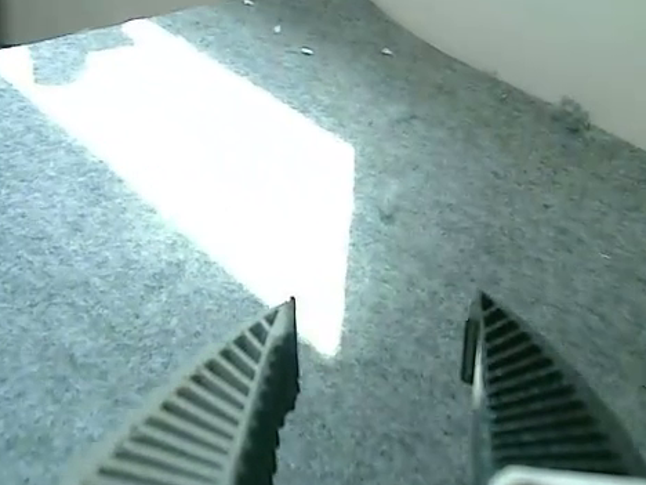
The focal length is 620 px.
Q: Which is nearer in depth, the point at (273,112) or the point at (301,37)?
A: the point at (273,112)
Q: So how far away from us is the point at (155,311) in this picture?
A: 0.28m
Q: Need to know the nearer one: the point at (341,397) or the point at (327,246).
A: the point at (341,397)
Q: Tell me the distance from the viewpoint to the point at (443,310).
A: 0.30m
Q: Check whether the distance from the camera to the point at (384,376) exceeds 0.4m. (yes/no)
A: no
